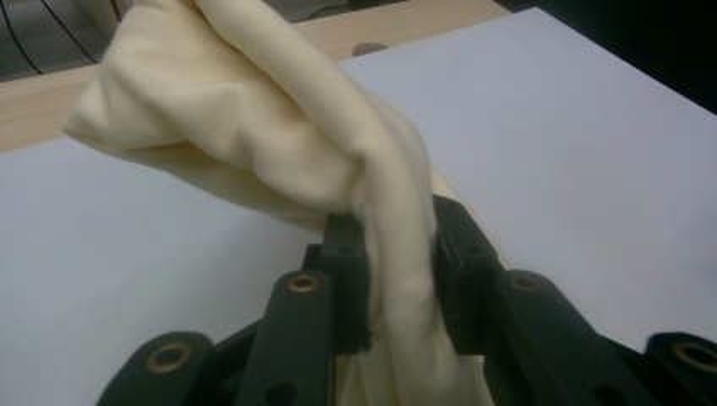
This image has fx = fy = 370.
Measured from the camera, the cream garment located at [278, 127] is 8.7 cm away.
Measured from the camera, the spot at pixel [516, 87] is 34.9 cm away.
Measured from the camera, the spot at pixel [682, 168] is 31.6 cm away.
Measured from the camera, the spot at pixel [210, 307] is 18.3 cm away.
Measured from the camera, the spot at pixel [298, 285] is 7.3 cm away.
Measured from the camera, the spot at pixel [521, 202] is 26.0 cm away.
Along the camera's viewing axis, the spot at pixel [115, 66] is 8.4 cm out.
